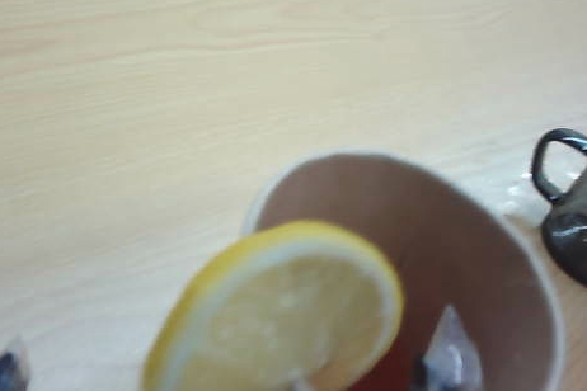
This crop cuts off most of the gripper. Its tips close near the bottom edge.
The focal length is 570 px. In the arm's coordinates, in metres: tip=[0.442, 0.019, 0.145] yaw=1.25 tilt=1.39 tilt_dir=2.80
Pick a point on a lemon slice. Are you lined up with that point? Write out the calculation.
Lemon slice: at (271, 334)
Spot straight below the gripper: (210, 389)
Offset right in the picture ~ 0.009 m
Offset up in the picture ~ 0.009 m
Picture right, in the arm's axes = (cos(yaw), sin(yaw)) = (cos(1.25), sin(1.25)) = (0.315, 0.949)
Picture up, in the arm's axes = (-sin(yaw), cos(yaw)) = (-0.949, 0.315)
Move = offset right * picture right + offset up * picture up = 0.009 * (0.315, 0.949) + 0.009 * (-0.949, 0.315) = (-0.006, 0.011) m
Goal = tip + move = (0.442, 0.019) + (-0.006, 0.011) = (0.436, 0.030) m
Length of the move = sqrt((-0.006)**2 + 0.011**2) = 0.013 m
Lined up (within 0.02 m)? 0.013 < 0.02, so yes
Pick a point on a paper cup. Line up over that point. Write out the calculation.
Paper cup: at (488, 273)
Spot straight below the gripper: (210, 389)
Offset right in the picture ~ 0.068 m
Offset up in the picture ~ 0.045 m
Picture right, in the arm's axes = (cos(yaw), sin(yaw)) = (cos(1.25), sin(1.25)) = (0.315, 0.949)
Picture up, in the arm's axes = (-sin(yaw), cos(yaw)) = (-0.949, 0.315)
Move = offset right * picture right + offset up * picture up = 0.068 * (0.315, 0.949) + 0.045 * (-0.949, 0.315) = (-0.021, 0.079) m
Goal = tip + move = (0.442, 0.019) + (-0.021, 0.079) = (0.421, 0.098) m
Length of the move = sqrt((-0.021)**2 + 0.079**2) = 0.082 m
Lined up before moving (within 0.02 m)? 0.082 >= 0.02, so no
